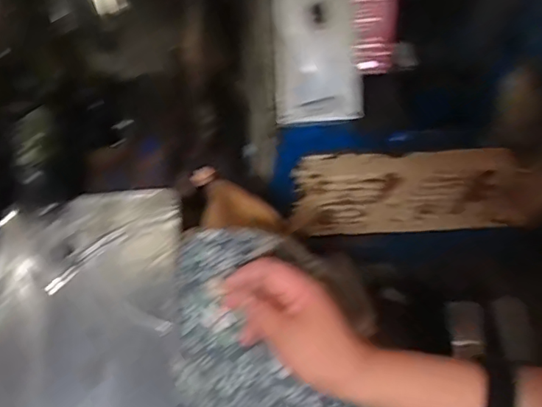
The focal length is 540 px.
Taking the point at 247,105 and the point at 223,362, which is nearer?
the point at 223,362

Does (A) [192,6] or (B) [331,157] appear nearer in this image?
(A) [192,6]

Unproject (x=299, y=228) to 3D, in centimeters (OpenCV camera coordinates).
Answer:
(5.8, 5.5, 124.5)

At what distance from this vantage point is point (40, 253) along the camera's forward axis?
2.029ft

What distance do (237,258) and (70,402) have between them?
238 mm

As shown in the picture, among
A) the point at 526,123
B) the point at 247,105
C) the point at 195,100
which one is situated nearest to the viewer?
the point at 195,100

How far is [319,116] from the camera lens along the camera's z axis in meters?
0.945

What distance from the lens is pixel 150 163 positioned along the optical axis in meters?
0.772

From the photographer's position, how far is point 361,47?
1010 mm

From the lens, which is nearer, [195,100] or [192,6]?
[192,6]

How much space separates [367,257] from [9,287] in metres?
1.061

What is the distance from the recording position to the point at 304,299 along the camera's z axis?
439 millimetres

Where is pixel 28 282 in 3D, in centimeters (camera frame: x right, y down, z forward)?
(-27.8, 9.1, 58.7)

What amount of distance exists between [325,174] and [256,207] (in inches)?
14.97

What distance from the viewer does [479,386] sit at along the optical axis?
0.412 meters

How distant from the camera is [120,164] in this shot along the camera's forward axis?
2.579ft

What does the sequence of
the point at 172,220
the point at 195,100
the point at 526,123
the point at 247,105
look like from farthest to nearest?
the point at 247,105 → the point at 526,123 → the point at 195,100 → the point at 172,220

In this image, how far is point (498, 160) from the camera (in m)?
1.117

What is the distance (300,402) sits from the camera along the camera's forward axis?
1.507ft

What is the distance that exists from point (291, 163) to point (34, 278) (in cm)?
57.7

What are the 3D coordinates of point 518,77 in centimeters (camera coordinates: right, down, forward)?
(40.3, -21.1, 96.1)

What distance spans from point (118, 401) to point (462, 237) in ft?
3.497

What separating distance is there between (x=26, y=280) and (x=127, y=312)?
0.412 feet
